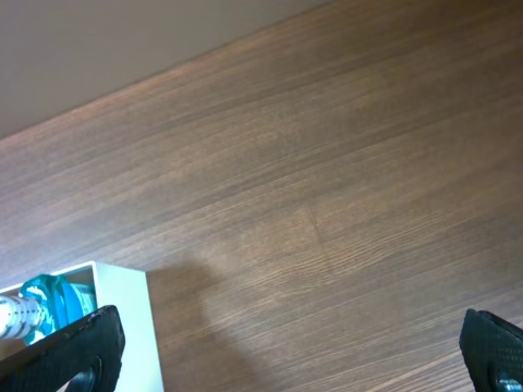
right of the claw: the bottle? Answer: No
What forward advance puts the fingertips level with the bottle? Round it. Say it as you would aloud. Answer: Seventeen centimetres
